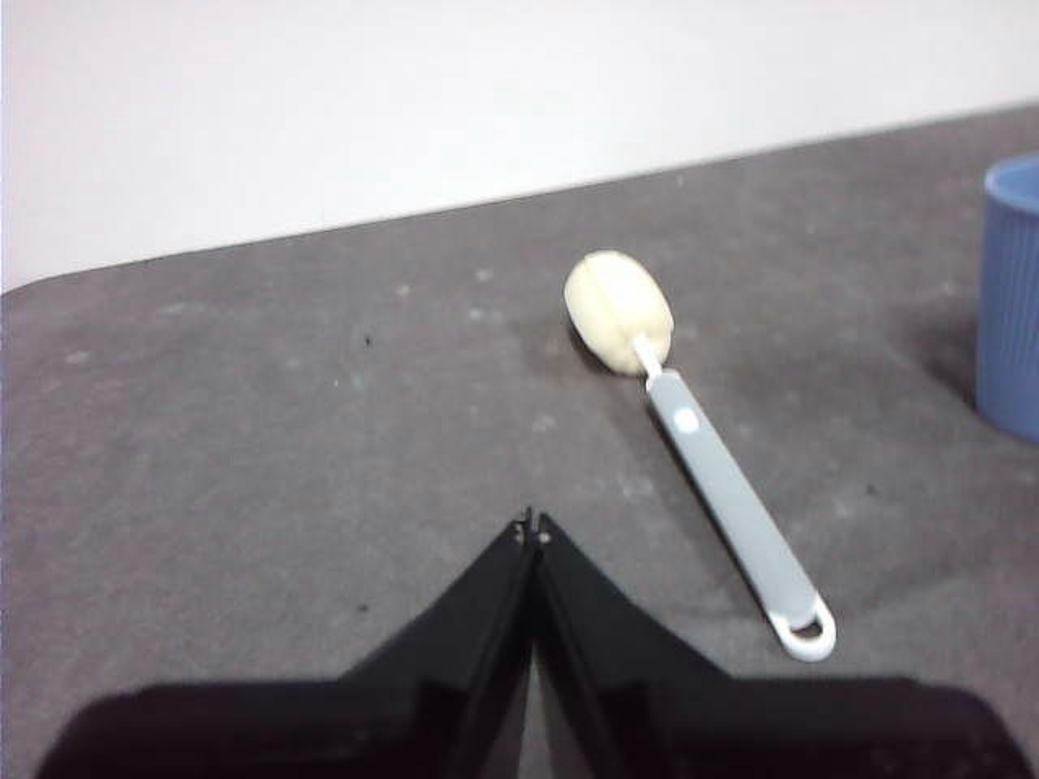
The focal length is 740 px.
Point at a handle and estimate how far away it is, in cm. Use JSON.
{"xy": [788, 596], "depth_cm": 26.3}
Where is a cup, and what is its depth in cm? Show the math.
Position in the image: (1008, 307)
Opposite edges: (1007, 159), (1007, 430)
Size in the image = 430 − 159 = 271 px
True size ≈ 12.2 cm
Depth = focal length × true size ÷ size in the image = 740 × 12.2 ÷ 271 = 33.3 cm
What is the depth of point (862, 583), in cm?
27.8
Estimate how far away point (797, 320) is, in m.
0.465
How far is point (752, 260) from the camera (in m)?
0.552
